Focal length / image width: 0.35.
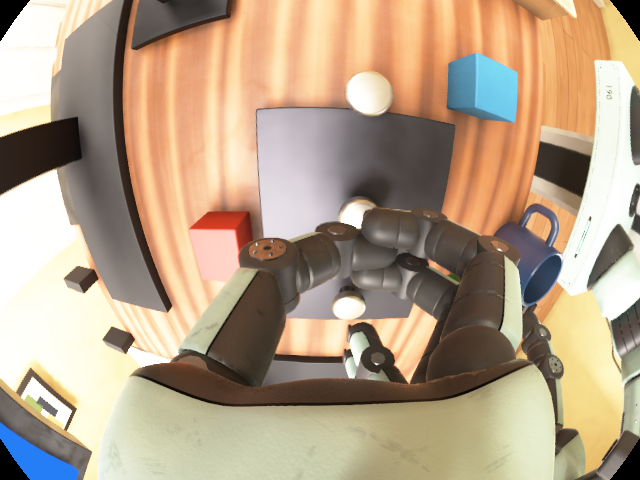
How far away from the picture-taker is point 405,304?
0.265m

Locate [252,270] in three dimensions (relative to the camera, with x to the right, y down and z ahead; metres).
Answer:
(-0.026, 0.012, 0.083)

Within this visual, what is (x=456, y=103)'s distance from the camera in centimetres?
15.0

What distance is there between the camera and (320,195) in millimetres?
201

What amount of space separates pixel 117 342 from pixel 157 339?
12.2 cm

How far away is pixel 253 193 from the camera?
21.6 centimetres

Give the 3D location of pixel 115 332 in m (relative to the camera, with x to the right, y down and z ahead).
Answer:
(-0.484, 0.219, 0.349)

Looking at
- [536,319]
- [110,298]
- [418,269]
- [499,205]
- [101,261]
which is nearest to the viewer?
[418,269]

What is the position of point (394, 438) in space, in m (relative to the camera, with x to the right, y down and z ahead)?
(0.009, 0.025, 0.019)

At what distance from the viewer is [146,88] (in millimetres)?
154

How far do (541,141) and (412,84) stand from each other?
2.839 ft

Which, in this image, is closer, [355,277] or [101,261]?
[355,277]

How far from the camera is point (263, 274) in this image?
8.2 cm

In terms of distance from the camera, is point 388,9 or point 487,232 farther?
point 487,232

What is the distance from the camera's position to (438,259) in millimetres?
100

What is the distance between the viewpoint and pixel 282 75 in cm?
16.2

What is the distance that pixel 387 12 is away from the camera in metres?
0.126

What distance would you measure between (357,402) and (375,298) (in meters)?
0.245

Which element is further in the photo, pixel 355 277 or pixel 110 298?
pixel 110 298

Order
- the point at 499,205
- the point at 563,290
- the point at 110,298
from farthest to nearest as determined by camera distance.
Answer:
the point at 563,290
the point at 110,298
the point at 499,205

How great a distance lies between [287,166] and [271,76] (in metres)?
0.087

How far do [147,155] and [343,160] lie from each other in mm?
216

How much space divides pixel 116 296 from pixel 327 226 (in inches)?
16.19
